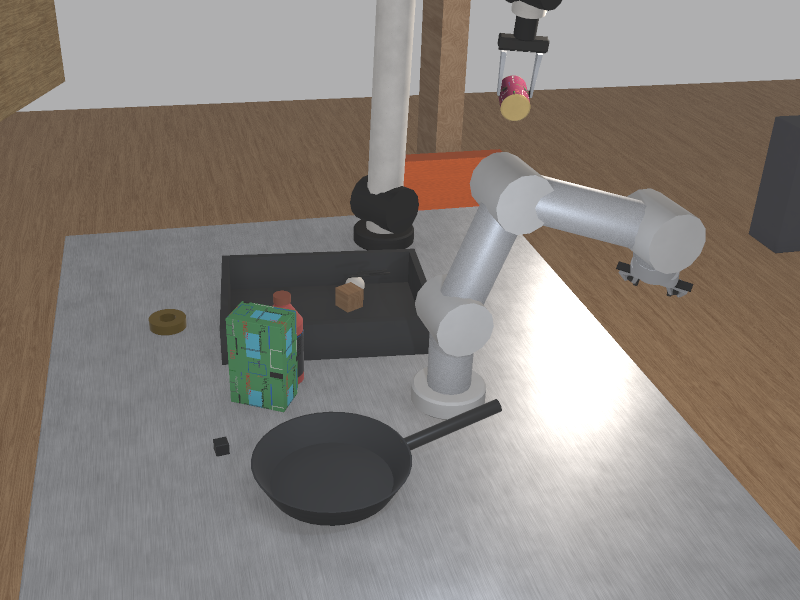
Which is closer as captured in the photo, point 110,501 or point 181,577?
point 181,577

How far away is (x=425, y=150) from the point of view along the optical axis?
4186 mm

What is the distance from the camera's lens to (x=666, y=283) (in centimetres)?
157.7

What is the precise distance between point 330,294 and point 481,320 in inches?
20.48

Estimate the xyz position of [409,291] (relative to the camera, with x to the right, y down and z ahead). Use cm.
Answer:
(2.0, -1.8, 196.3)

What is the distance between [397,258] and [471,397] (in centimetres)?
48.9

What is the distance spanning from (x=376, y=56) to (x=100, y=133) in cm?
383.7

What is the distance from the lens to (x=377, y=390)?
1641mm

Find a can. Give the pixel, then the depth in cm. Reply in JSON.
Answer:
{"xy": [514, 98], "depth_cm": 230.2}

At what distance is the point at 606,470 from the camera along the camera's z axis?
4.811ft

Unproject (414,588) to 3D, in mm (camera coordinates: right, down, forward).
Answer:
(19, 380, 1236)

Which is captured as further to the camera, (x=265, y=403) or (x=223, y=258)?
(x=223, y=258)

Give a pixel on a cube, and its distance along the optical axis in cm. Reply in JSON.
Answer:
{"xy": [349, 297], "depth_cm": 186.2}

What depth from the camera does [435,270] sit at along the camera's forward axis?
81.12 inches

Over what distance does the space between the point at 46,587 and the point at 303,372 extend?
581 mm

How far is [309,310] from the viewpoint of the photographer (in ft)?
6.162

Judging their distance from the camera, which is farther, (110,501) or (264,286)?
(264,286)

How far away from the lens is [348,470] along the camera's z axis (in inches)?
56.68

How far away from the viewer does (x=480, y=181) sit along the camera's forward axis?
4.807ft
